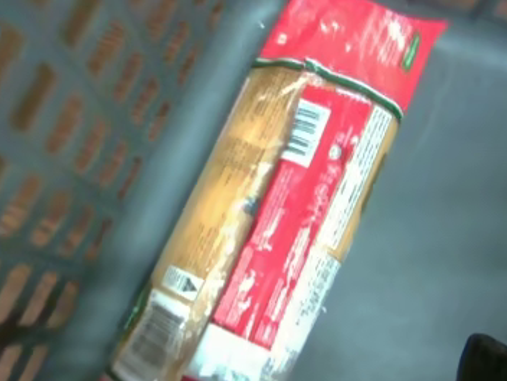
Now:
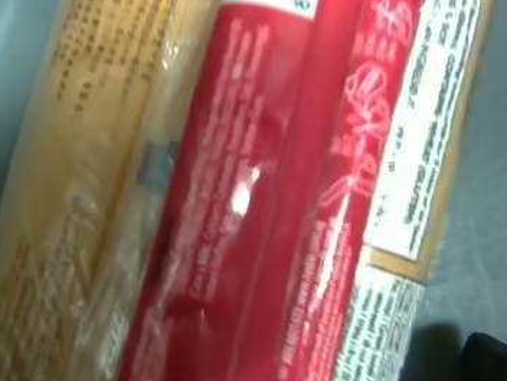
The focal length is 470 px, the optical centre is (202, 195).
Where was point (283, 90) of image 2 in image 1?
[296, 186]
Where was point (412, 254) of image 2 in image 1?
[333, 245]
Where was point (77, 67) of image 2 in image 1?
[227, 166]
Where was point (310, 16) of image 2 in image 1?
[308, 164]
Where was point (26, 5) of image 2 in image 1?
[201, 132]
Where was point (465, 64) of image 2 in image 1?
[361, 185]
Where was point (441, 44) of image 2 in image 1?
[352, 177]
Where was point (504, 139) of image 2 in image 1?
[389, 214]
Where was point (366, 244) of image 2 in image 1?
[316, 238]
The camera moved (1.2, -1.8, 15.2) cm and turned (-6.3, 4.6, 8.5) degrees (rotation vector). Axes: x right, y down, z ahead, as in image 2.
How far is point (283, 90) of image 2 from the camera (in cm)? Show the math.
Match in image 1: (296, 186)
Lens distortion: small
Without the rotation = (296, 186) rotated by (6.3, -4.6, -8.5) degrees = (252, 124)
Parallax in y = 124 - 90 = 34 px
Pixels from centre = 124 - 195 = -71 px
Depth = (focal length × move down - pixels from centre × move ahead) / parallax = (470 × (-1.8) - (-71) × 15.2) / 34 = (-846 - (-1079.2)) / 34 = 233.2 / 34 = 6.9 cm
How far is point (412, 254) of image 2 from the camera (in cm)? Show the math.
Match in image 1: (333, 245)
Lens distortion: small
Without the rotation = (333, 245) rotated by (6.3, -4.6, -8.5) degrees = (295, 176)
Parallax in x = 295 - 412 = -117 px
Pixels from centre = 295 - 202 = 93 px
Depth = (focal length × move right - pixels from centre × move ahead) / parallax = (470 × 1.2 - 93 × 15.2) / (-117) = (564 - 1413.6) / (-117) = -849.6 / (-117) = 7.3 cm
